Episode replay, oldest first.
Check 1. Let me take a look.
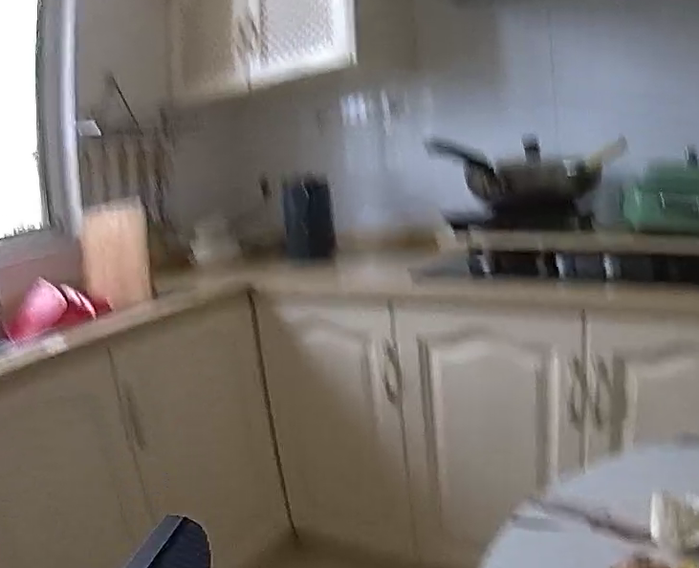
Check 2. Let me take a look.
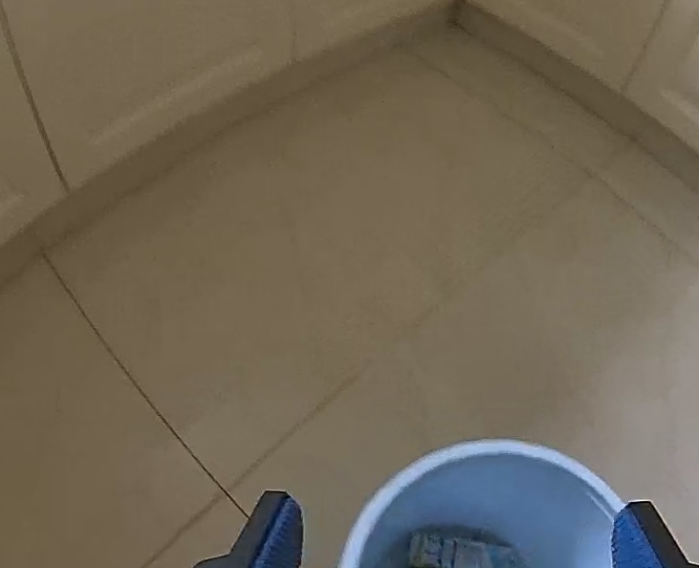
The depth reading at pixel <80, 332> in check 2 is 0.79 metres.
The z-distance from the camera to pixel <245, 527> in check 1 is 1.51 metres.
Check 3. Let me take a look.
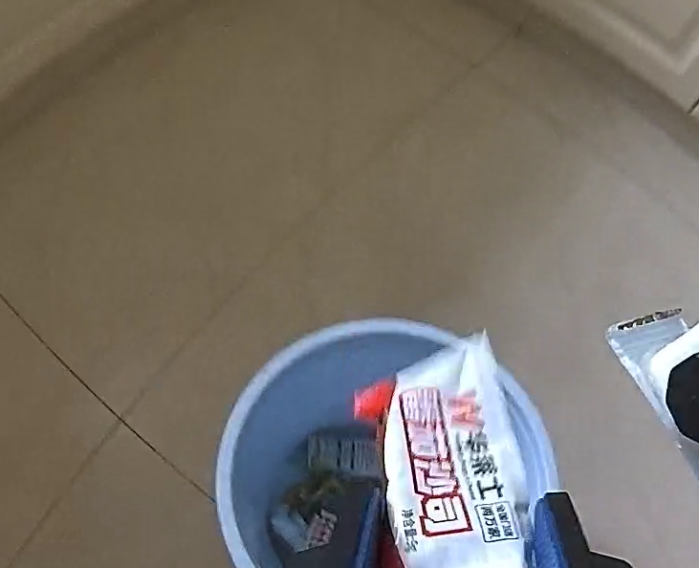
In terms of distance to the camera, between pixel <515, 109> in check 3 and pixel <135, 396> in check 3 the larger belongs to pixel <515, 109> in check 3.
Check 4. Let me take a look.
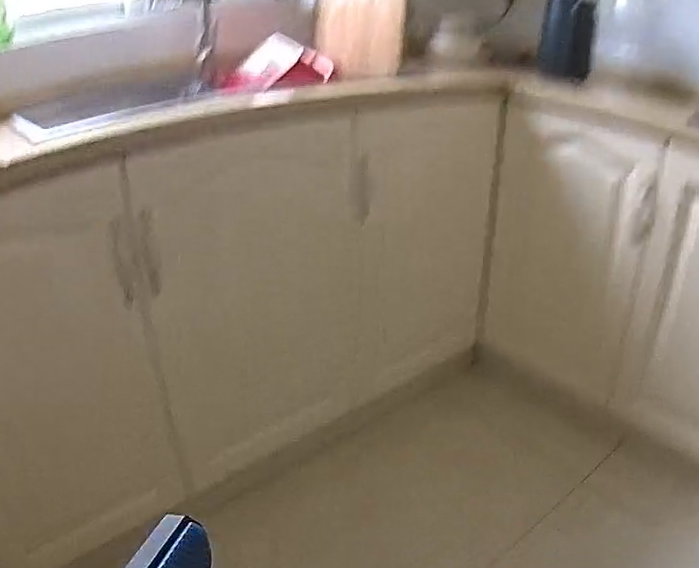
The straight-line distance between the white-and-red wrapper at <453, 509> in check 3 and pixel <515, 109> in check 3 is 1.03 metres.
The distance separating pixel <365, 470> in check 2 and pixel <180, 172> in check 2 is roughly 0.55 metres.
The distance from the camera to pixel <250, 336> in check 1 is 1.54 metres.
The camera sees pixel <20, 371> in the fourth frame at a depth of 0.86 metres.
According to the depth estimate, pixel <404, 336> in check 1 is 1.35 metres from the camera.
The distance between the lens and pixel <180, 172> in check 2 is 0.97 metres.
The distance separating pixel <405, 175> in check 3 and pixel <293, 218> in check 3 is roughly 0.19 metres.
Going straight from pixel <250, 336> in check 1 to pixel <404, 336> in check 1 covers 0.42 metres.
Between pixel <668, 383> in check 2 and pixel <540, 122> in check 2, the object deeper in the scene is pixel <540, 122> in check 2.
